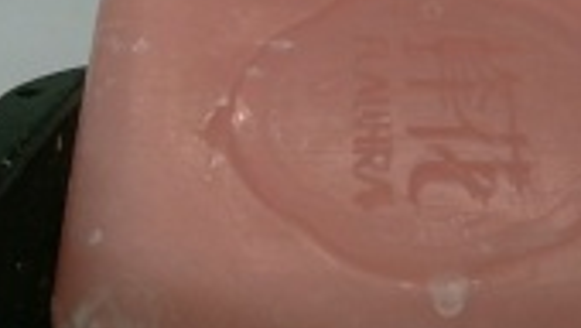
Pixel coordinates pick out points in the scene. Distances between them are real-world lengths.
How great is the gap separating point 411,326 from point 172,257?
24 mm

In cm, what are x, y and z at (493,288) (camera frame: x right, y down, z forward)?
(1.9, 1.2, 7.1)

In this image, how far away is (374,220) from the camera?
0.242ft

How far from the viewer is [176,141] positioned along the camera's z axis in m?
0.079

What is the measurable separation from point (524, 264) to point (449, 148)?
0.045ft

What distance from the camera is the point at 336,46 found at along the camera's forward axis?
3.19 inches

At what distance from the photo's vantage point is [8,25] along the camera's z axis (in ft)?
0.736

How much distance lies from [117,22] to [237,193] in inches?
1.02

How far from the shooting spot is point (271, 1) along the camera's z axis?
0.276 ft

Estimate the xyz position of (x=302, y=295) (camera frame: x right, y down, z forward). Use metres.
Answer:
(0.001, 0.012, 0.072)

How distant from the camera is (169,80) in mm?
82

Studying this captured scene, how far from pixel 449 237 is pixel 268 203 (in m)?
0.018

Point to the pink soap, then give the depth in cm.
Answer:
[435,169], 7.5 cm

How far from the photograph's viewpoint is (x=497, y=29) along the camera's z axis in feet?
0.264

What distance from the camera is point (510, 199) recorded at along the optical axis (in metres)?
0.074
